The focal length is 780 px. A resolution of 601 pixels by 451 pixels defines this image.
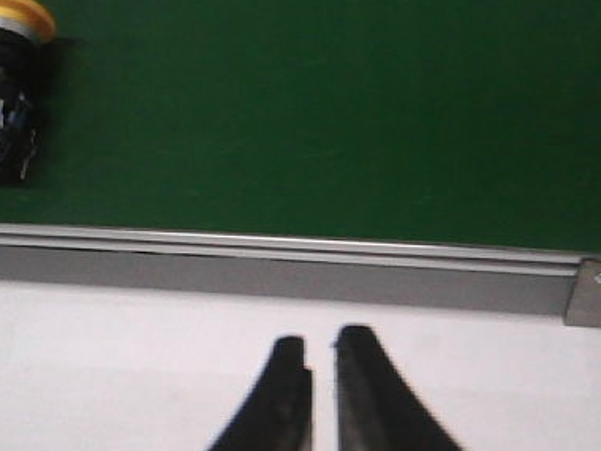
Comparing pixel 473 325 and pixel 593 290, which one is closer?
pixel 593 290

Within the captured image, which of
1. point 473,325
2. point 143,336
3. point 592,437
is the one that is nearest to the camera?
point 592,437

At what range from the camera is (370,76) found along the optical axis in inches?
12.77

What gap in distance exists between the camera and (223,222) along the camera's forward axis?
1.010 ft

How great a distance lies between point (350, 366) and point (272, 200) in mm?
210

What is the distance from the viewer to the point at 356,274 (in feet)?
1.20

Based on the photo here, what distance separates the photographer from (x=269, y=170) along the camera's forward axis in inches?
12.36

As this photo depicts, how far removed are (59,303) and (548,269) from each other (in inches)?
9.05

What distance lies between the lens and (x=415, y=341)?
13.64 inches

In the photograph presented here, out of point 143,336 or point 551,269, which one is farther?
point 143,336

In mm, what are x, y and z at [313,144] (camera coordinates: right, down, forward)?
(5, -33, 315)

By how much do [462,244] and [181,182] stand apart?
4.55 inches

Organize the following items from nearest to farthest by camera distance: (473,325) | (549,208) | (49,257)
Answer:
(549,208), (473,325), (49,257)

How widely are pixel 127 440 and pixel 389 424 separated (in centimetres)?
28.7

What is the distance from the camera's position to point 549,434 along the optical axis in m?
0.32

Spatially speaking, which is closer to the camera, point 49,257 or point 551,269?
point 551,269

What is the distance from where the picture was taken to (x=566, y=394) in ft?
1.07

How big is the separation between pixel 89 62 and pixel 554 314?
0.23m

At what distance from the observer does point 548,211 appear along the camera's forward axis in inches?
11.28

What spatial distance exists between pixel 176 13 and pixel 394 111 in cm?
11.6

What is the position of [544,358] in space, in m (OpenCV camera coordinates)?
(0.104, 0.056, 0.334)

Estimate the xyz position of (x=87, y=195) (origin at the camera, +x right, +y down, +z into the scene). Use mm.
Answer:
(-88, -13, 324)

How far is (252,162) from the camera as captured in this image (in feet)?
1.04
